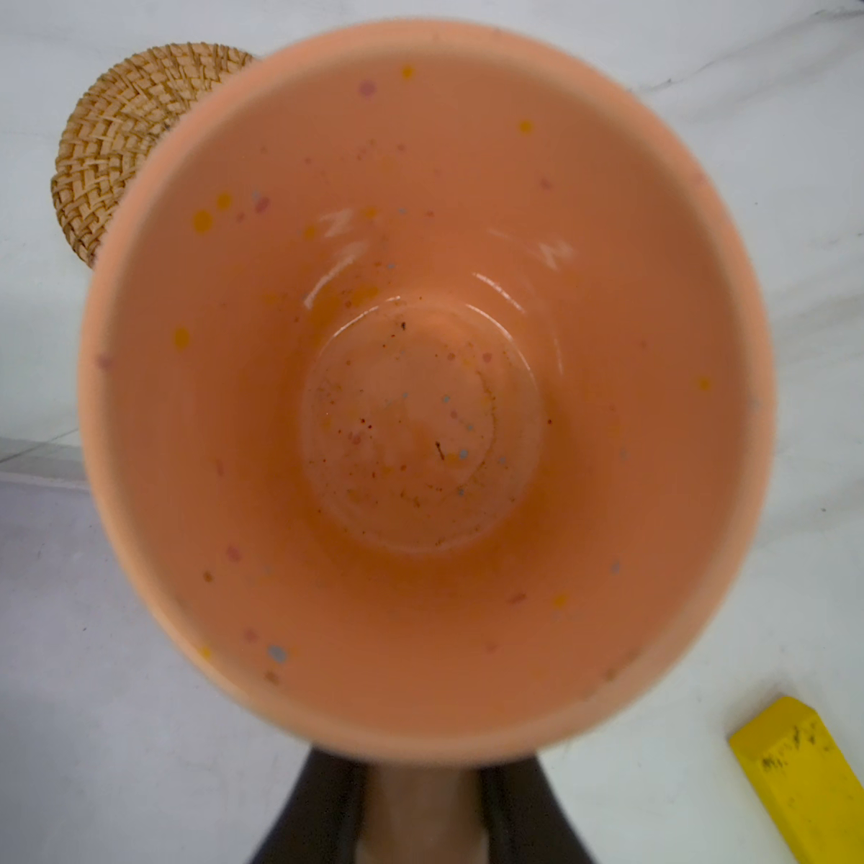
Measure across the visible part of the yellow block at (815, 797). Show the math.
Physical span ≈ 3.2 cm
Opposite edges: (774, 822), (854, 774)
Span in the image = √((854 - 774)² + (822 - 774)²) = 93 px
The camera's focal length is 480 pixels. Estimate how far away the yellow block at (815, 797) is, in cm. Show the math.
Depth = focal length × physical span / span in the image = 480 × 3.2 / 93 = 16.5 cm
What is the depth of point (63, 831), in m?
0.162
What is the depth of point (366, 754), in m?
0.056
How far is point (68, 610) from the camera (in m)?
0.172
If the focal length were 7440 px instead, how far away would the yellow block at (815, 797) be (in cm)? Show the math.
Depth = focal length × physical span / span in the image = 7440 × 3.2 / 93 = 256.0 cm
